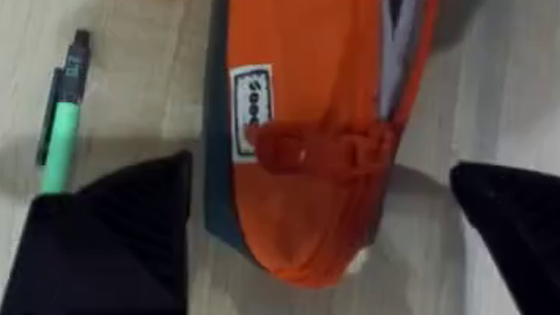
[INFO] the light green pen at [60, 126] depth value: 23.6 cm
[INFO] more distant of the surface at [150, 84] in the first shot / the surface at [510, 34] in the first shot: the surface at [510, 34] in the first shot
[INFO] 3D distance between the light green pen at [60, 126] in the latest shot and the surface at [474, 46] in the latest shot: 20.1 cm
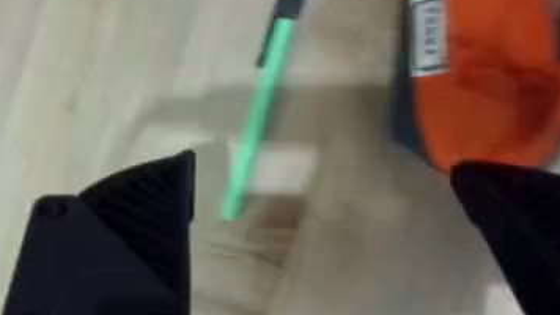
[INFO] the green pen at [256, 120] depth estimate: 31.0 cm
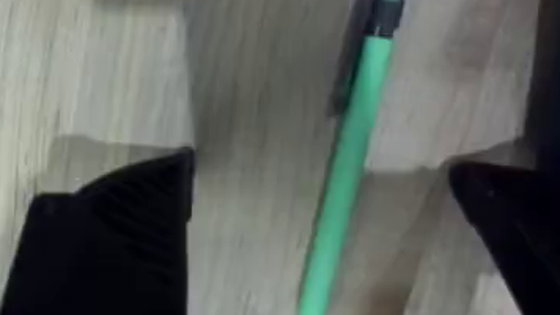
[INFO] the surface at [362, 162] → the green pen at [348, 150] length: 0.8 cm
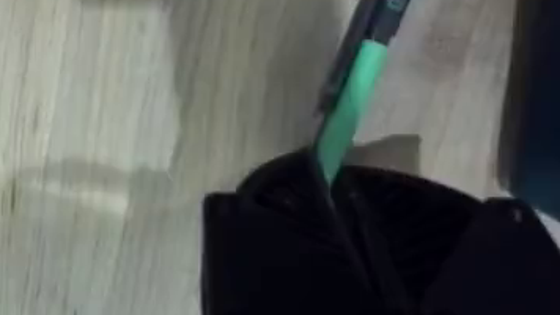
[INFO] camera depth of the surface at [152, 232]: 20.8 cm
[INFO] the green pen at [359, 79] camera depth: 19.8 cm
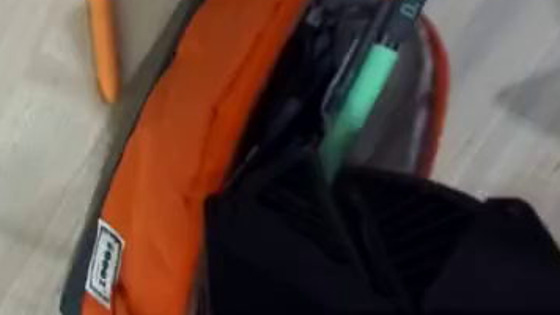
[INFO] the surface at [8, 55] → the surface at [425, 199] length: 19.8 cm
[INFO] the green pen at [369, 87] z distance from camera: 19.6 cm
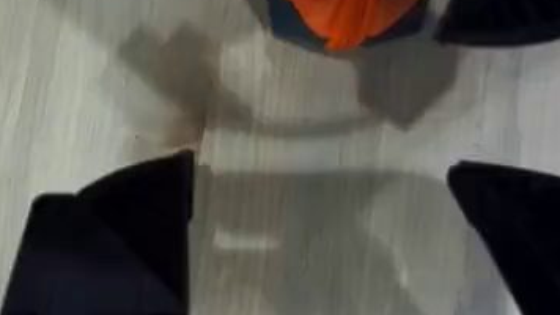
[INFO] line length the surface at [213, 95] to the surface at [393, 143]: 9.7 cm
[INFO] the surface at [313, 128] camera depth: 30.7 cm
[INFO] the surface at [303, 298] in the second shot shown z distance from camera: 31.3 cm
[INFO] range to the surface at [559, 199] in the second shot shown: 18.4 cm
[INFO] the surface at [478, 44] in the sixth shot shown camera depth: 17.1 cm
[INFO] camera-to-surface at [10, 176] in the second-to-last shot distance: 27.0 cm
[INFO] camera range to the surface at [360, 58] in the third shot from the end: 19.7 cm
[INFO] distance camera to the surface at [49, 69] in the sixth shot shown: 30.7 cm
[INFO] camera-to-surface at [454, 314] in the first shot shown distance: 27.7 cm
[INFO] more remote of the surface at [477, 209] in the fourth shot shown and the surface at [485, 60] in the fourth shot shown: the surface at [485, 60] in the fourth shot shown
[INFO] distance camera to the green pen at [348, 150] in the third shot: 20.7 cm
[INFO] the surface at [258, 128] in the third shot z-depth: 20.6 cm
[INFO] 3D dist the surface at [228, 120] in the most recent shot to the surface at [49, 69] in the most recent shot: 10.6 cm
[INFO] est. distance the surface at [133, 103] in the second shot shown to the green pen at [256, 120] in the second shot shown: 7.3 cm
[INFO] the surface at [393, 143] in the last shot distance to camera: 30.7 cm
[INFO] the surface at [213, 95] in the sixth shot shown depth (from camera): 30.7 cm
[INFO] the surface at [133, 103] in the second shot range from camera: 32.0 cm
